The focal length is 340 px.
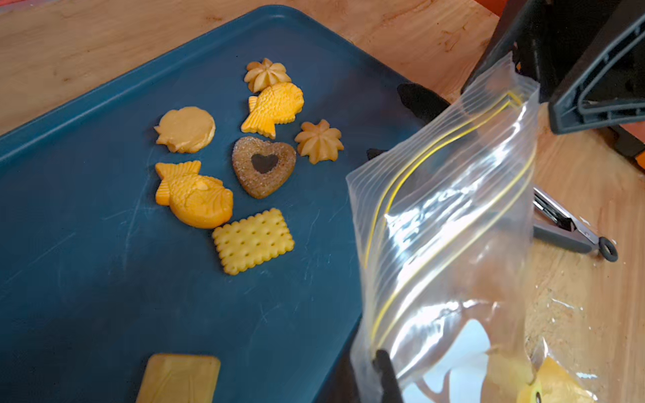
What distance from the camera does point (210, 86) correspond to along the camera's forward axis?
320 mm

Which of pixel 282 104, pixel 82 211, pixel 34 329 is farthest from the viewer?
pixel 282 104

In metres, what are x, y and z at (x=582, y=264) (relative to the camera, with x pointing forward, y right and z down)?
(0.288, 0.243, 0.056)

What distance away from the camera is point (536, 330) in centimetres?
25.2

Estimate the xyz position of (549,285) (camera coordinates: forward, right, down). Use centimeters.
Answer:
(27.3, 19.8, 6.9)

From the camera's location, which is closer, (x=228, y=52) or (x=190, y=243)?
(x=190, y=243)

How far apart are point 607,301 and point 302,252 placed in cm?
27.1

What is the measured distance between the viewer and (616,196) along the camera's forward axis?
0.34 m

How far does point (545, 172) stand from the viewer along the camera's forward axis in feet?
1.12

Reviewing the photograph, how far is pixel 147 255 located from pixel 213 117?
12.1 cm

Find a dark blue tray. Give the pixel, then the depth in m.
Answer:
[39,249], 0.231 m

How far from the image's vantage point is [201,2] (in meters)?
0.39

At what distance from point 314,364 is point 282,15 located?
0.35 meters

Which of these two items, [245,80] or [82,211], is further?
[245,80]

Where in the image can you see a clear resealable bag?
(446, 219)

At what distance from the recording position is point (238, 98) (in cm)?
31.8

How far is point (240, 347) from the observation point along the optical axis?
0.22 metres

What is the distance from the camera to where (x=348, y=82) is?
356mm

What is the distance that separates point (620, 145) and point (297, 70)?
407 mm
